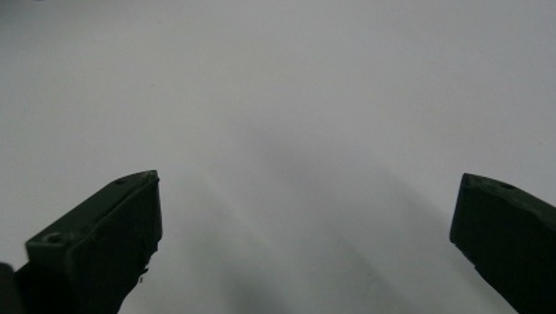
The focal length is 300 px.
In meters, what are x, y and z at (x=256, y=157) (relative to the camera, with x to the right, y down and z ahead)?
(-0.011, 0.000, 0.156)

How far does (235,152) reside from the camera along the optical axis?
15.8 centimetres

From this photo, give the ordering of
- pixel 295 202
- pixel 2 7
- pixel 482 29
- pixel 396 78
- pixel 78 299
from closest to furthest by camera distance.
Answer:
pixel 78 299, pixel 295 202, pixel 396 78, pixel 482 29, pixel 2 7

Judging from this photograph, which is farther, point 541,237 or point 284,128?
point 284,128

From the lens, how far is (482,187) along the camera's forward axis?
0.079 metres

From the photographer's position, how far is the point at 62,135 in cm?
16.9

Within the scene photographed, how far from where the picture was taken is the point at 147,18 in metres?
0.239

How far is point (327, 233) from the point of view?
0.131 meters

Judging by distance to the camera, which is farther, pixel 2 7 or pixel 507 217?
pixel 2 7

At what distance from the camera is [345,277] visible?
0.394ft

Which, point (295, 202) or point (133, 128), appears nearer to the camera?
point (295, 202)

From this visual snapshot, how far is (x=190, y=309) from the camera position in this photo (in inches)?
4.51

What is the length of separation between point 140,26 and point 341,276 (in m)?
0.230

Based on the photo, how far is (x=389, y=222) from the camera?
0.438 feet

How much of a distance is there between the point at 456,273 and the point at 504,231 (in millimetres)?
58

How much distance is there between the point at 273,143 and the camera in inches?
6.35

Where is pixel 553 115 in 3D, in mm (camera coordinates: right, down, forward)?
(155, -23, 168)

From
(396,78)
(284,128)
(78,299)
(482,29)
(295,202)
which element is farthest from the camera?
(482,29)

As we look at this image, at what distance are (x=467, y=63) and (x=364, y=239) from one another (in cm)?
14.8

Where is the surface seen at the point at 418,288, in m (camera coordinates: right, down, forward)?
(0.055, 0.052, 0.117)

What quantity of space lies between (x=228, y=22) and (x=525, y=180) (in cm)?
21.5

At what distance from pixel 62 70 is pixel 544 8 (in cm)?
36.4
